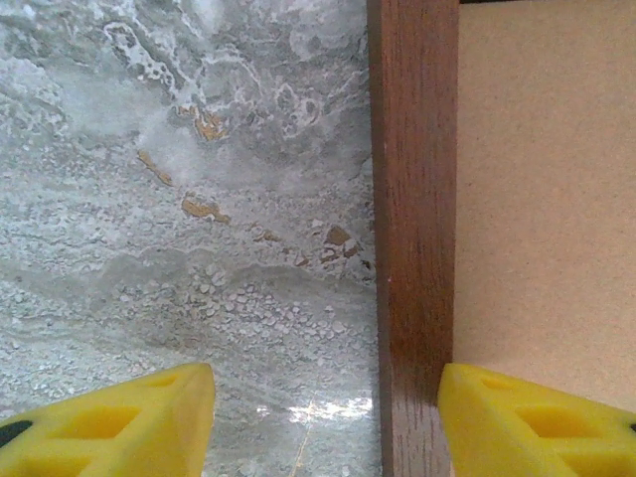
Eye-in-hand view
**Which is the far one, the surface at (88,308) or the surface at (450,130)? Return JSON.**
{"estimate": "surface at (88,308)"}

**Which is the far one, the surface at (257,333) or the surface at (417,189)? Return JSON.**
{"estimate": "surface at (257,333)"}

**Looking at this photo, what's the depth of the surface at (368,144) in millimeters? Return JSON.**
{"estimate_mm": 93}

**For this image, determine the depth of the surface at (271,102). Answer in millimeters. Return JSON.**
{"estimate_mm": 90}

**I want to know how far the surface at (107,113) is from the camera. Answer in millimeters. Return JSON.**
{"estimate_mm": 88}

